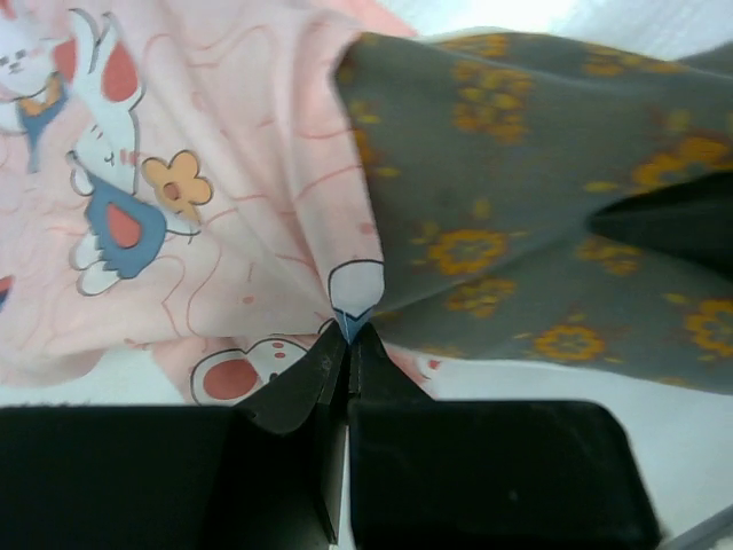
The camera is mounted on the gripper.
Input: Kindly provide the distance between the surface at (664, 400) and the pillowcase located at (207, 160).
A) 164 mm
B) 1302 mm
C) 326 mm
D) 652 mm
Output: C
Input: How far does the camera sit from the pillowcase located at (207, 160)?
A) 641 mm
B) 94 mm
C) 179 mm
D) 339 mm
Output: C
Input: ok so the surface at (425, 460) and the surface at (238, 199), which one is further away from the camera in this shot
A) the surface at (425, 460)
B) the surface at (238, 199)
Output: B
